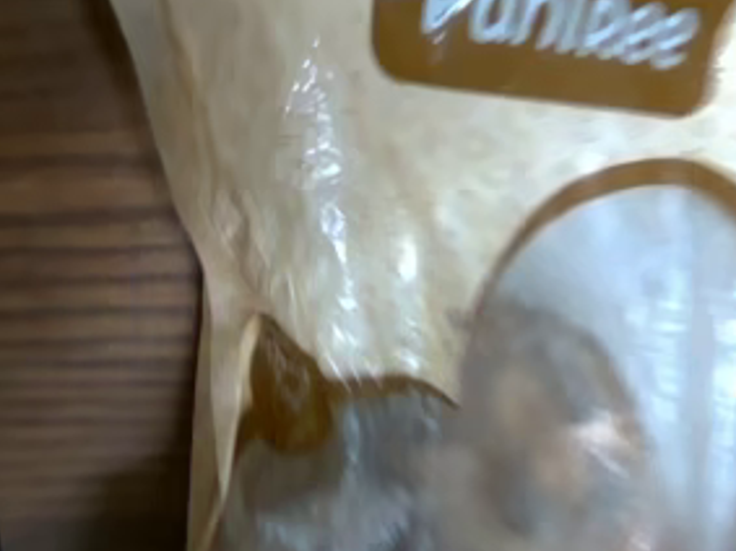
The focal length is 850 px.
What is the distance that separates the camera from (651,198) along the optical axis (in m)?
0.155

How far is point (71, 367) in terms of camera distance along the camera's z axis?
152mm

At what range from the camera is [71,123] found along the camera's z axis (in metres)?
0.141

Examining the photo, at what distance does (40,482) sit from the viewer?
156 mm

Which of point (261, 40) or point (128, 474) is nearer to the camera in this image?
point (261, 40)

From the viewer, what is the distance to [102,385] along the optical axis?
15.4cm

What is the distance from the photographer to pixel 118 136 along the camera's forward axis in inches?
5.65

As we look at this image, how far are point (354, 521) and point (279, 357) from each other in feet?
0.104

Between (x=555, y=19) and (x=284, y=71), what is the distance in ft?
0.149

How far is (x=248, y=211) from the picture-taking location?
0.142 m

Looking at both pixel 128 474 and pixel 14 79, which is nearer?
pixel 14 79

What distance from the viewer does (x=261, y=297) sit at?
145mm

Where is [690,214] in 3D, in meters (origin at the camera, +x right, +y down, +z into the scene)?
(0.061, -0.012, 0.159)

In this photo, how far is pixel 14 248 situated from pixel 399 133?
0.226 ft

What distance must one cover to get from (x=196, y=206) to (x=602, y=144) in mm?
72

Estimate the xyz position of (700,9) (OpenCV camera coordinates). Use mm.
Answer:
(58, -46, 145)

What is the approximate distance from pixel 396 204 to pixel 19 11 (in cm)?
6.9

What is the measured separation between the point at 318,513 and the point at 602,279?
66 mm

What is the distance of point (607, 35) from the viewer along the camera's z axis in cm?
14.1

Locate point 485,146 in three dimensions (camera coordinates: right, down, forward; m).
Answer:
(0.020, -0.022, 0.145)
